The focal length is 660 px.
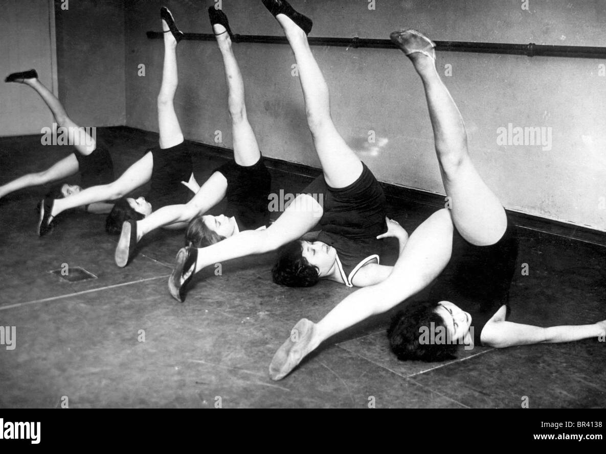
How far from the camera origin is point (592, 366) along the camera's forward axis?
2.39 m

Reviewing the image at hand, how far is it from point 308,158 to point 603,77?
2439 mm

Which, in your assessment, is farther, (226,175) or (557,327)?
(226,175)

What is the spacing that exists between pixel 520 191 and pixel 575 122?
0.56 metres

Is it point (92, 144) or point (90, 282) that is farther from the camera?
point (92, 144)

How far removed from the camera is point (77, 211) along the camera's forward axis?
14.3 ft

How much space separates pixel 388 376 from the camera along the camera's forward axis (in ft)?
7.51

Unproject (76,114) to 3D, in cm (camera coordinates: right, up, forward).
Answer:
(-246, 123, 714)

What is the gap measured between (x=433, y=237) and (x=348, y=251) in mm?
674

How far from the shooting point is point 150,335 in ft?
8.30

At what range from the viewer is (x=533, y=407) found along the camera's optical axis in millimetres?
2104

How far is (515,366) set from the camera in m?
2.39

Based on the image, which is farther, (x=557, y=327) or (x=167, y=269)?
(x=167, y=269)

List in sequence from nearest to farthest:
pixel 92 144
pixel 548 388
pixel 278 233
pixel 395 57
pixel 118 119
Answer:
pixel 548 388 < pixel 278 233 < pixel 92 144 < pixel 395 57 < pixel 118 119

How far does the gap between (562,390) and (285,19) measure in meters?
1.86

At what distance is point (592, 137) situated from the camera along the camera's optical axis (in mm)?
3936

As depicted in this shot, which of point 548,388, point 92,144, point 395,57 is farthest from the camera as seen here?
point 395,57

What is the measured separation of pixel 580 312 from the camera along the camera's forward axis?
2.88 m

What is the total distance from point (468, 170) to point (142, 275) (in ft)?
5.52

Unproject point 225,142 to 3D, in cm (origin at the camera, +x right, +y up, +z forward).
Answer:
(-75, 82, 639)

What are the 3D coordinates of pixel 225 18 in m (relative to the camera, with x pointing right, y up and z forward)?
(-0.41, 1.11, 3.50)

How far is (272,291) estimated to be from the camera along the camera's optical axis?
3057mm
